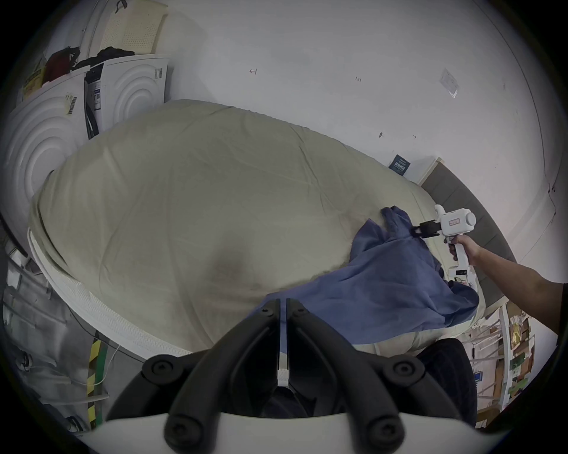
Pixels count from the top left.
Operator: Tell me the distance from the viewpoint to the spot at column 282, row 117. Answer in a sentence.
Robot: It's about 96.6 cm away.
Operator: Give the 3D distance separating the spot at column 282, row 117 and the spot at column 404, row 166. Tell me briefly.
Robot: Approximately 106.4 cm.
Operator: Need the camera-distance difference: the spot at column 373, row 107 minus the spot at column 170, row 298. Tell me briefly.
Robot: Roughly 67.8 cm.
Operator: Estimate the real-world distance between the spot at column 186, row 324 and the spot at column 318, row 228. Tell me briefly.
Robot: About 28.5 cm.
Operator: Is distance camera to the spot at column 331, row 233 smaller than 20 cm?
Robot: No.
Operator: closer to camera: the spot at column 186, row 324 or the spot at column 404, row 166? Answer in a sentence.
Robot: The spot at column 186, row 324 is closer to the camera.
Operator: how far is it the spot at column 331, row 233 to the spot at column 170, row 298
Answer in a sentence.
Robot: It's about 30.6 cm.
